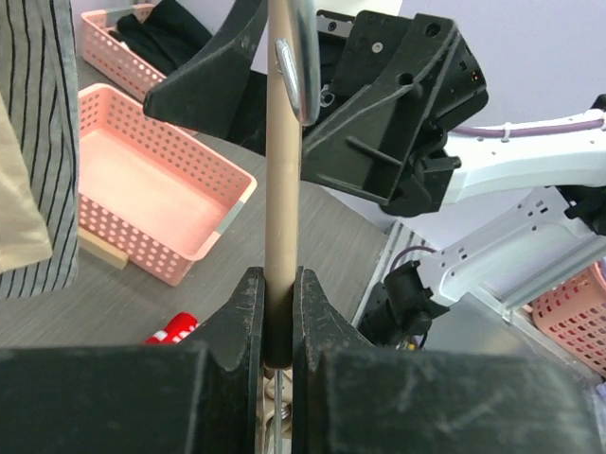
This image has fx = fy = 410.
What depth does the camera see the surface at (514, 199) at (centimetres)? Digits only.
78.6

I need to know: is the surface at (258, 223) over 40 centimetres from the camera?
yes

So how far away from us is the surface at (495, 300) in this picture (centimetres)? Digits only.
89.1

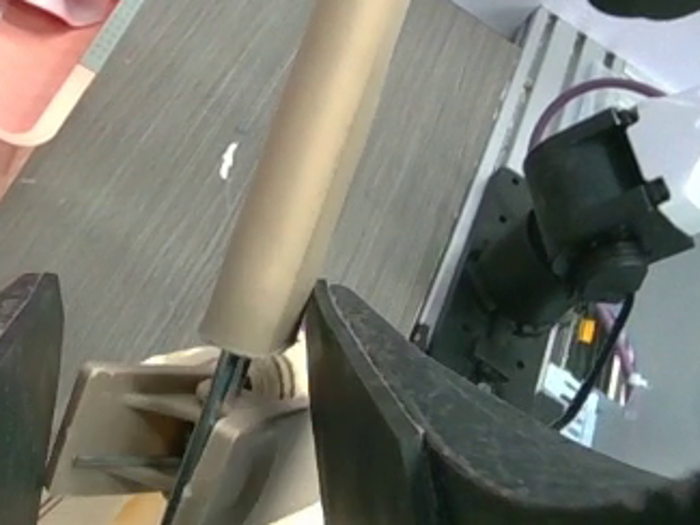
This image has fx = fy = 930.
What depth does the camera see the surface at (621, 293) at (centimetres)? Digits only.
55.6

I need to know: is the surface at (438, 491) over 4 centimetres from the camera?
yes

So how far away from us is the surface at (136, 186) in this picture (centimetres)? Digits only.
54.3

